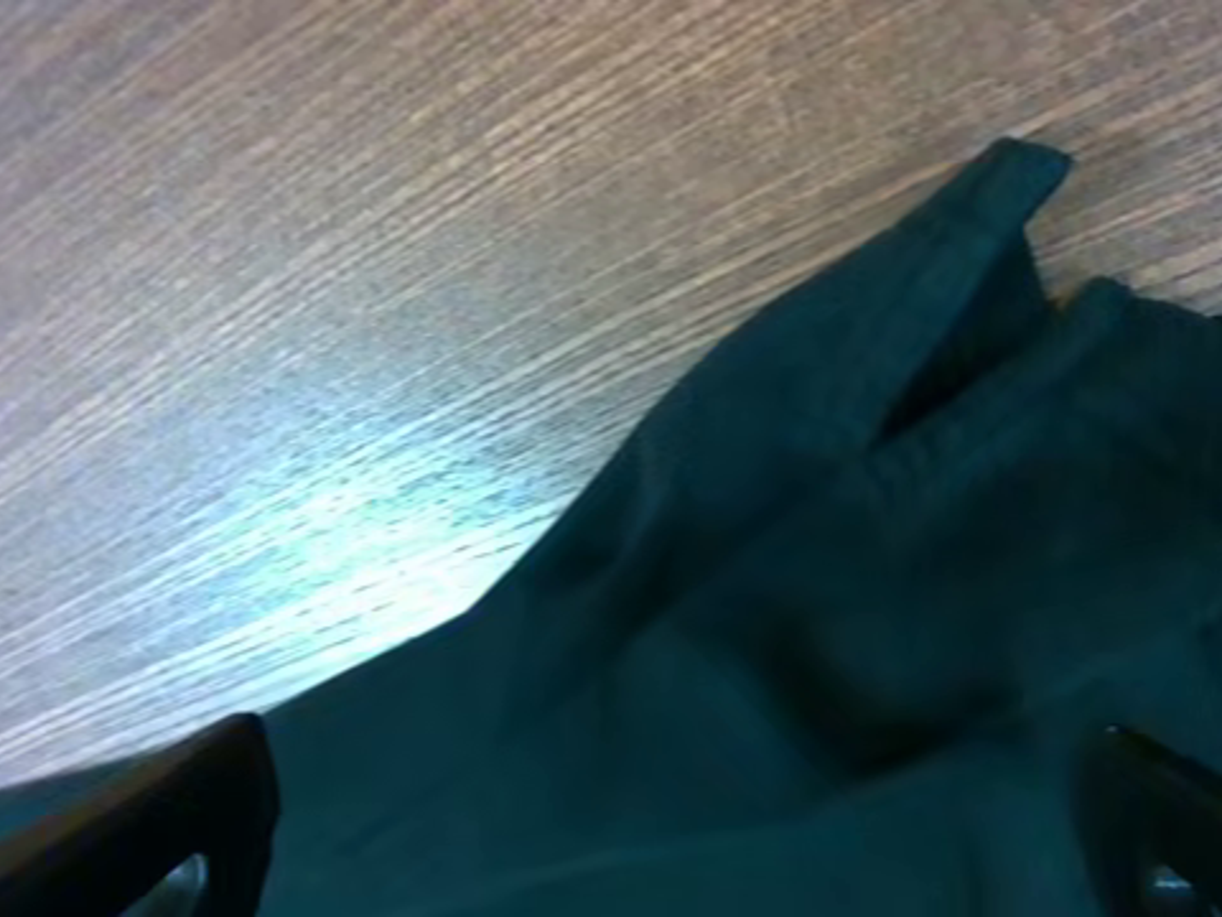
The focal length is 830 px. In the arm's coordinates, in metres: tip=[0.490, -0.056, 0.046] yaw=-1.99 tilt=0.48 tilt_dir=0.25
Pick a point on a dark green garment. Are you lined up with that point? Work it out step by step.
Dark green garment: pixel (938, 546)
Spot straight below the gripper: (783, 636)
Error right in the image ≈ 0.027 m
Error up in the image ≈ 0.019 m
Image right, in the arm's axes = (cos(yaw), sin(yaw)) = (cos(-1.99), sin(-1.99)) = (-0.407, -0.913)
Image up, in the arm's axes = (-sin(yaw), cos(yaw)) = (0.913, -0.407)
Move = error right × image right + error up × image up = 0.027 × (-0.407, -0.913) + 0.019 × (0.913, -0.407) = (0.006, -0.032) m
Goal = tip + move = (0.490, -0.056) + (0.006, -0.032) = (0.496, -0.088) m
Length of the move = √(0.006² + (-0.032)²) = 0.033 m
Lined up (within 0.02 m)? 0.033 ≥ 0.02, so no
